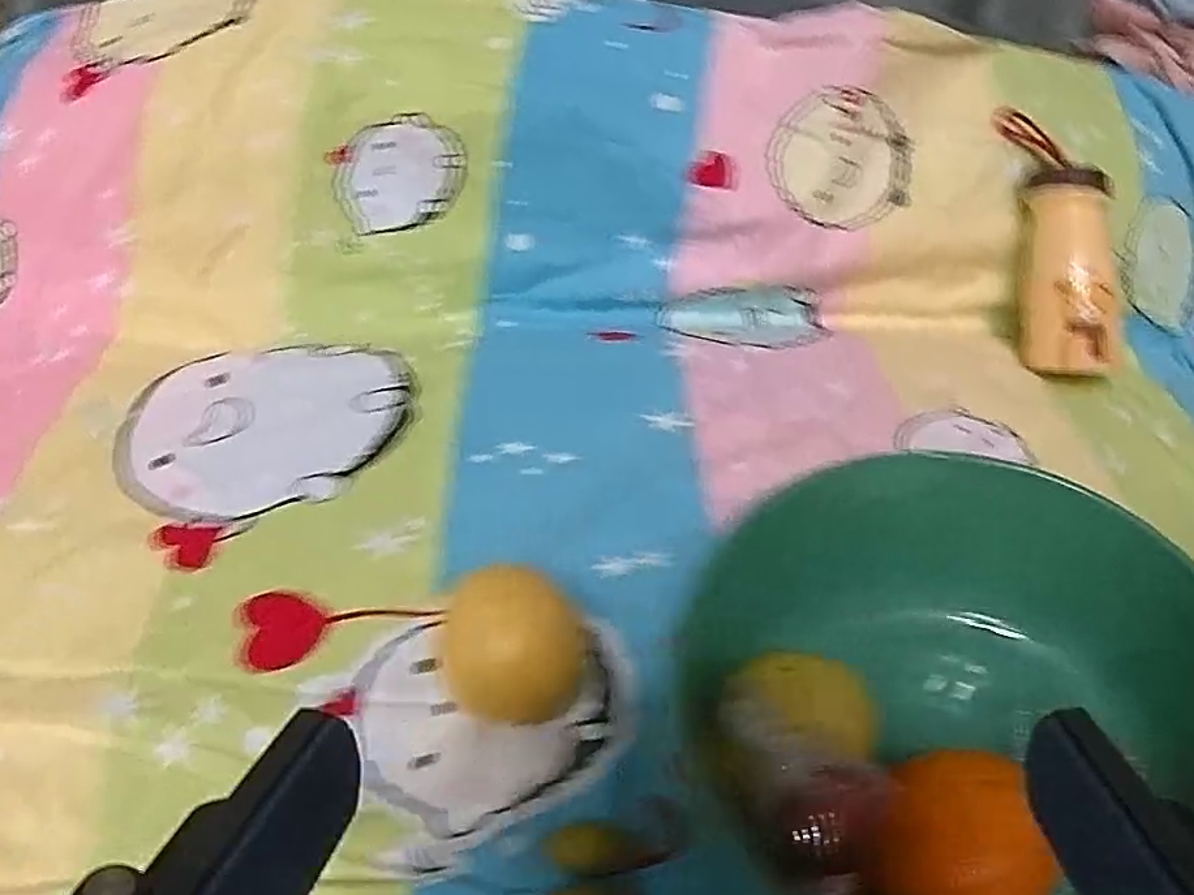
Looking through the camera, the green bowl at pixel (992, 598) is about 31 centimetres away.
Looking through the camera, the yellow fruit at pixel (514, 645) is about 26 centimetres away.
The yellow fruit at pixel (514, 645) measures 5 centimetres across.
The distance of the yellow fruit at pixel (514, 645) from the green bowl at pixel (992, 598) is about 19 centimetres.
